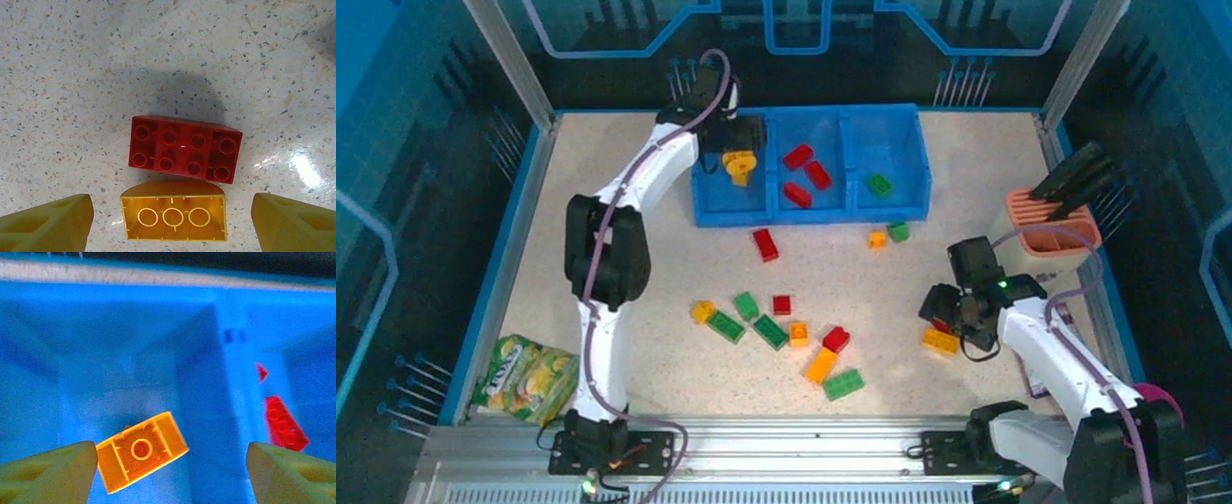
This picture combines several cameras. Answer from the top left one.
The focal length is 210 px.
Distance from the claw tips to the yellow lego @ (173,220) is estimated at 47 millimetres.
